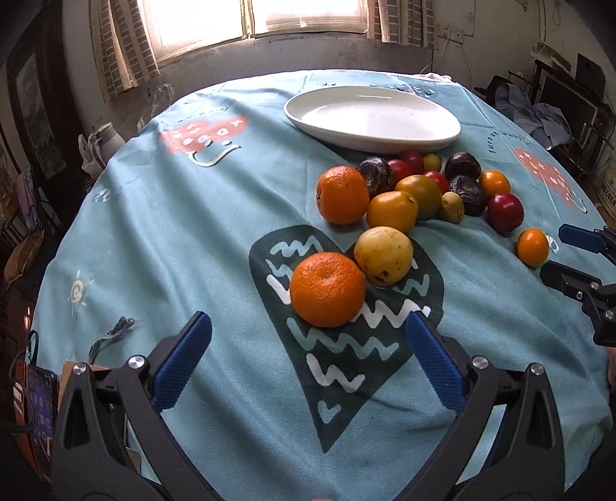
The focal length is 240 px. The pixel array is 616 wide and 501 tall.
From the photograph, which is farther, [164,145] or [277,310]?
[164,145]

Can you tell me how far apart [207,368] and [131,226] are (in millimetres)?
161

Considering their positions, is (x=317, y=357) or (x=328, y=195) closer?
(x=317, y=357)

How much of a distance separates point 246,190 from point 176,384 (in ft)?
0.626

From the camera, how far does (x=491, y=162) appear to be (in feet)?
0.797

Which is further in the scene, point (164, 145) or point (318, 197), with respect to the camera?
point (164, 145)

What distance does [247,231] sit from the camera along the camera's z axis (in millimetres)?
192

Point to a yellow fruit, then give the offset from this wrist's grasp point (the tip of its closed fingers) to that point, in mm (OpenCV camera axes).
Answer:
(382, 254), offset (46, -29, 9)

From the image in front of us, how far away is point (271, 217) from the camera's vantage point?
201mm

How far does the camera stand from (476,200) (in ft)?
0.592

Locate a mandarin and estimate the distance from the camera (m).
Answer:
(327, 289), 0.124 m

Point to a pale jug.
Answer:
(103,142)

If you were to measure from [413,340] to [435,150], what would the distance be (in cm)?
22.7

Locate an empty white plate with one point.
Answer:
(369, 119)

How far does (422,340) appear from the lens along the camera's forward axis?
90 mm

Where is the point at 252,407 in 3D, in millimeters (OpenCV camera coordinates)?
(-32, 92, 108)

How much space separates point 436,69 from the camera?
33.52 inches

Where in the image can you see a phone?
[34,404]

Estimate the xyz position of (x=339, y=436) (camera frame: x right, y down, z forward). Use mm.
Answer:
(17, 105, 98)

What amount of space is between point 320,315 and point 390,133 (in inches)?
10.67

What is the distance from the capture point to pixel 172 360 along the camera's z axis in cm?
6.9

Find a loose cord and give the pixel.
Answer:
[112, 335]

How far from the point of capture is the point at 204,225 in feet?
0.644
